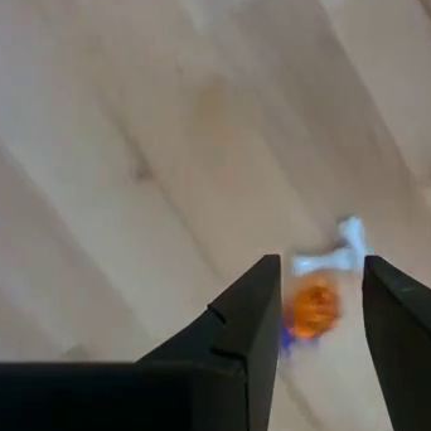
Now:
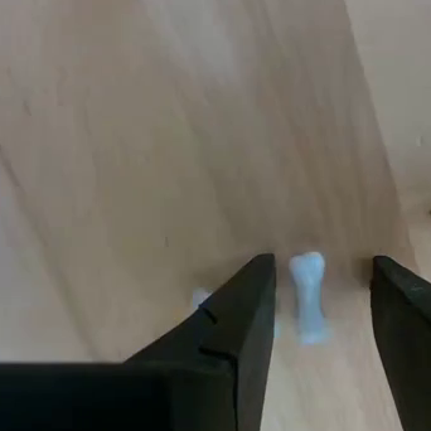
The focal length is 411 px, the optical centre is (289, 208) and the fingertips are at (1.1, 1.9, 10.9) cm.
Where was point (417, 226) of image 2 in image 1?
[429, 188]
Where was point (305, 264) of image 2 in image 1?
[350, 226]
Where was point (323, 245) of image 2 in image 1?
[364, 211]
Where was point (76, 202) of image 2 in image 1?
[215, 217]
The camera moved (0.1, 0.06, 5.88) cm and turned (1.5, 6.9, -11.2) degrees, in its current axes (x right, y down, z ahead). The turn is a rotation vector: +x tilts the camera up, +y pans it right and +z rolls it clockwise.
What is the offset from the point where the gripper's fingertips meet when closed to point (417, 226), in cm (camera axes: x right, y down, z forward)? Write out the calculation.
In image 1: (429, 188)
Lens distortion: small
With the camera's turn undone = (429, 188) rotated by (-1.5, -6.9, 11.2) degrees = (376, 221)
Shift in x = 376 − 417 = -41 px
Pixels from centre = 376 − 289 = 87 px
Depth = (focal length × move right − pixels from centre × move ahead) / shift = (411 × 0.1 − 87 × 5.88) / (-41) = (41.1 − 511.56) / (-41) = -470.46 / (-41) = 11.5 cm
Right of the camera = (x − centre x) × depth / focal length = (417 − 289) × 11.5 / 411 = 3.6 cm
Down from the camera = (y − centre y) × depth / focal length = (226 − 208) × 11.5 / 411 = 0.5 cm
Offset = (right, down, depth) − fingertips = (3.6, 0.5, 11.5) − (1.1, 1.9, 10.9) = (2.5, -1.4, 0.6) cm
Between the fingers? maybe
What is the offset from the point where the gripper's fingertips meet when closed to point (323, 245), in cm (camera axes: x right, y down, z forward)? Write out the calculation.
In image 1: (364, 211)
Lens distortion: small, but the parallax is too slight for a reliable depth
Depth by eye ≈ 10.6 cm
Right of the camera = (x − centre x) × depth / focal length = (323 − 289) × 10.6 / 411 = 0.9 cm
Down from the camera = (y − centre y) × depth / focal length = (245 − 208) × 10.6 / 411 = 1.0 cm
Offset = (right, down, depth) − fingertips = (0.9, 1.0, 10.6) − (1.1, 1.9, 10.9) = (-0.2, -0.9, -0.3) cm
Between the fingers? yes
